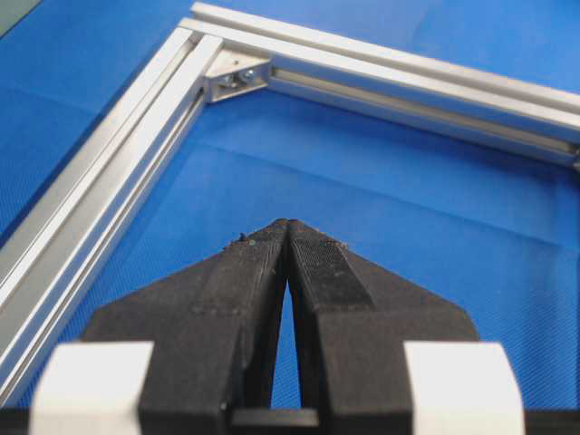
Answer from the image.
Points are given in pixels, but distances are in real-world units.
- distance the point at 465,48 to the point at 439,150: 10 centimeters
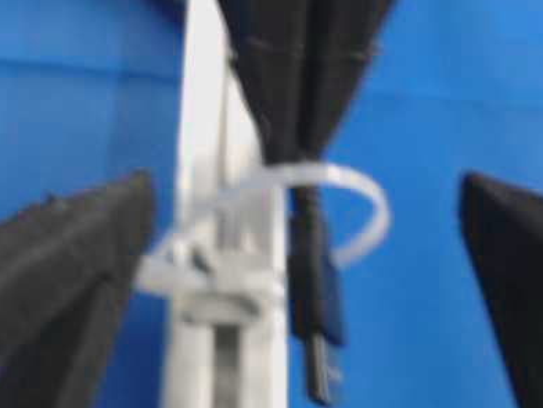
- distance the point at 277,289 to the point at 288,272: 4 centimeters
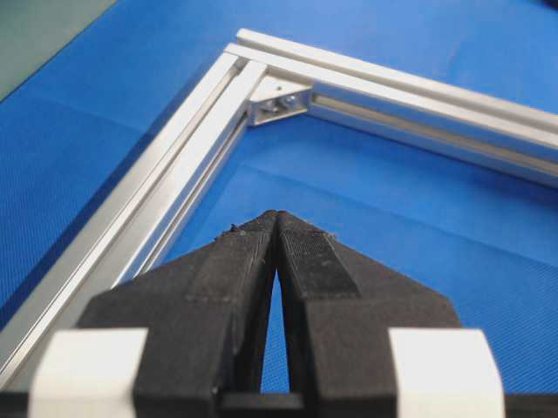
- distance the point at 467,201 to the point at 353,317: 25 centimeters
